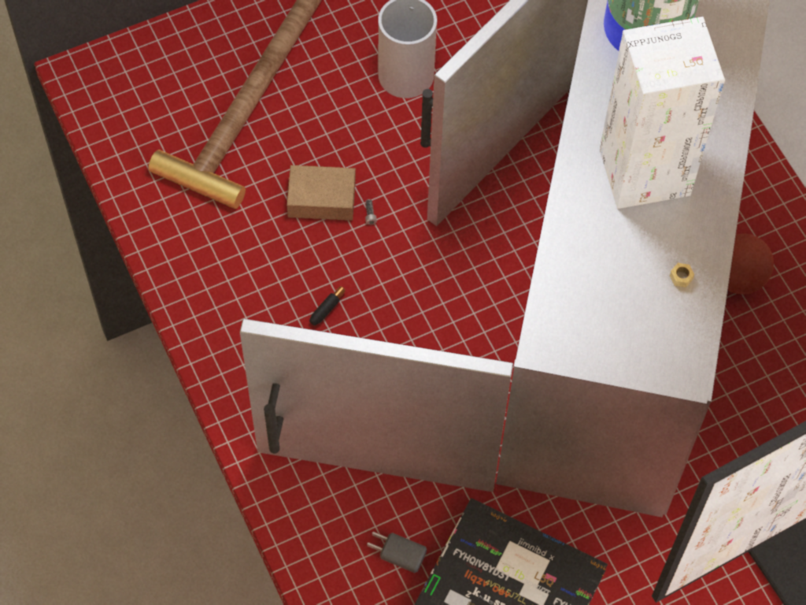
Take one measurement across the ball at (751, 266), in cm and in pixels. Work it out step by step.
Real size ≈ 6.2 cm
Edges: (748, 293), (756, 236)
Size in pixels = sqrt((756 - 748)^2 + (293 - 236)^2) = 58 px
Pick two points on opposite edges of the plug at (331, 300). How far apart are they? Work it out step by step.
Real size ≈ 5.4 cm
Edges: (312, 323), (343, 287)
Size in pixels = sqrt((343 - 312)^2 + (323 - 287)^2) = 48 px
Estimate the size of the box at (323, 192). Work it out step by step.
Real size ≈ 7.4 cm
Edges: (288, 191), (354, 194)
Size in pixels = sqrt((354 - 288)^2 + (194 - 191)^2) = 66 px
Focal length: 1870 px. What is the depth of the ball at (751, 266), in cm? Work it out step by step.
Depth = focal length * real size / size in pixels = 1870 * 6.2 / 58 = 199.9 cm
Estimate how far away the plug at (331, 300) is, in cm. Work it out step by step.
Depth = focal length * real size / size in pixels = 1870 * 5.4 / 48 = 210.4 cm
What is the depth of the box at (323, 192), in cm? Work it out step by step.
Depth = focal length * real size / size in pixels = 1870 * 7.4 / 66 = 209.7 cm
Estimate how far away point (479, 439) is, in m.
1.845
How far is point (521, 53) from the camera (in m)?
1.976
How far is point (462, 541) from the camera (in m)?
1.919
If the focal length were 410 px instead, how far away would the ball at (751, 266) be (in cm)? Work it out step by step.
Depth = focal length * real size / size in pixels = 410 * 6.2 / 58 = 43.8 cm
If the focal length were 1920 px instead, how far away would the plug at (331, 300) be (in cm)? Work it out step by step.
Depth = focal length * real size / size in pixels = 1920 * 5.4 / 48 = 216.0 cm
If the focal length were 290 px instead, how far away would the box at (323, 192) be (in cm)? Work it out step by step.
Depth = focal length * real size / size in pixels = 290 * 7.4 / 66 = 32.5 cm
